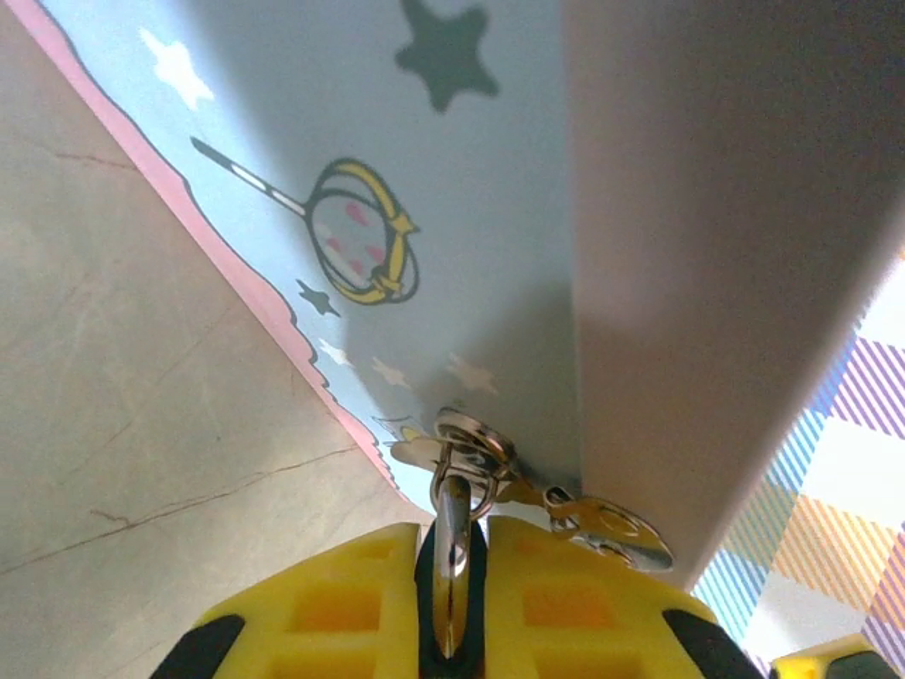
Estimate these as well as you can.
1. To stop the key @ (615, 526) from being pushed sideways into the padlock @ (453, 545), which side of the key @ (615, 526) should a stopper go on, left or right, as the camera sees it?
left
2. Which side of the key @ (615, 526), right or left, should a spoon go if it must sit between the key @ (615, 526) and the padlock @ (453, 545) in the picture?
left
